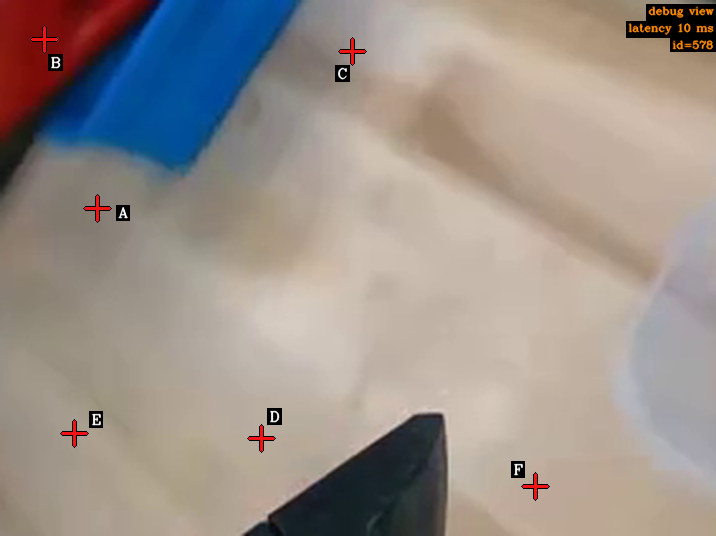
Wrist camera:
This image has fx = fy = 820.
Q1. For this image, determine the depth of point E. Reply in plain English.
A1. It's about 37.4 centimetres away.

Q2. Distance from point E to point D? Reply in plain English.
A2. That's roughly 9.9 centimetres.

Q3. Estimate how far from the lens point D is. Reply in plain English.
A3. About 31.9 centimetres.

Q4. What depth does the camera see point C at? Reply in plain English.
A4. Roughly 35.4 centimetres from the viewpoint.

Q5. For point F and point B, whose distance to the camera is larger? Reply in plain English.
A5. That would be point B.

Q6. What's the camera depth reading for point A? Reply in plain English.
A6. It's 41.3 centimetres away.

